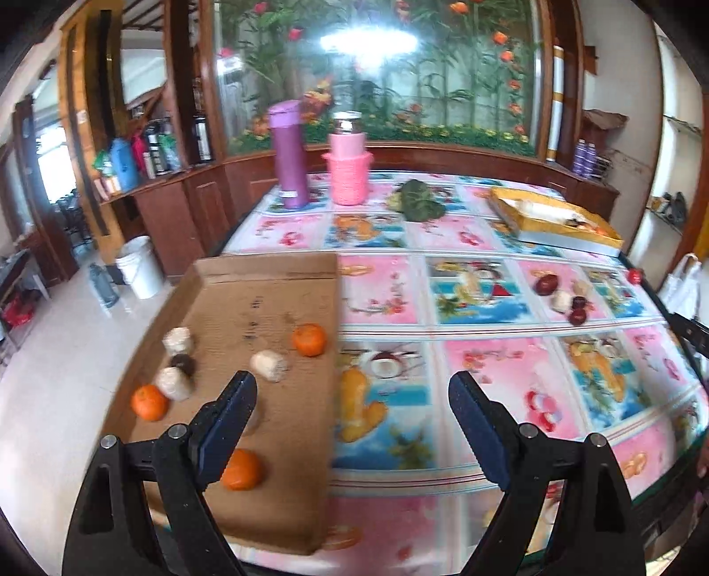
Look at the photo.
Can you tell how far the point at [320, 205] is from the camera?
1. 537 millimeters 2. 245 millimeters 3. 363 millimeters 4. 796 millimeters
1
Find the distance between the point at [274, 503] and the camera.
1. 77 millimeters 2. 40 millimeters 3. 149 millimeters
3
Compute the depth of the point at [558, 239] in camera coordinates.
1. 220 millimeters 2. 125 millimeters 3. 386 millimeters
3
